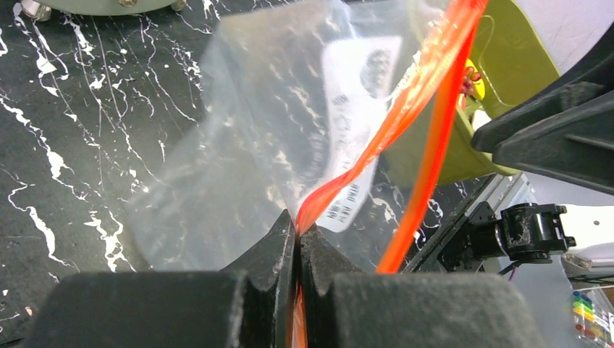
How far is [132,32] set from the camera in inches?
15.07

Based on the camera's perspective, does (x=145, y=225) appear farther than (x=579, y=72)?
Yes

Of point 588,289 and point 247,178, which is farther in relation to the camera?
point 588,289

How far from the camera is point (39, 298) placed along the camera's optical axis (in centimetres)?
26.8

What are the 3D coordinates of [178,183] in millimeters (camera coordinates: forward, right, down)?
(354, -139, 7)

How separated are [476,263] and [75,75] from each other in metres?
0.650

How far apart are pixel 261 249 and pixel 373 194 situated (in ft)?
1.362

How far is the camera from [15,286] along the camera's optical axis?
263mm

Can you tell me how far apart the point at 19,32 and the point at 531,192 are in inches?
37.32

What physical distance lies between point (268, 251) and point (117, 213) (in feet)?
0.933

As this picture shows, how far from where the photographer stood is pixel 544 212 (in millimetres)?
448

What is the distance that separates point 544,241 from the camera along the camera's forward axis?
0.436 m

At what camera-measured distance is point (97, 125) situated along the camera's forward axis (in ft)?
1.088

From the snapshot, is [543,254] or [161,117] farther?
[543,254]

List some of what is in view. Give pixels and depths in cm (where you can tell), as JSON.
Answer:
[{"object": "zipper", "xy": [409, 101]}, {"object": "zip-top bag", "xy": [246, 146], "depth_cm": 41.2}]

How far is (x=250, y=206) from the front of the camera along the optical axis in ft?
1.272

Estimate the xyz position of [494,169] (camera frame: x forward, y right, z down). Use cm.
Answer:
(38.1, 23.6, -1.0)

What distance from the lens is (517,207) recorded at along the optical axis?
1.563ft
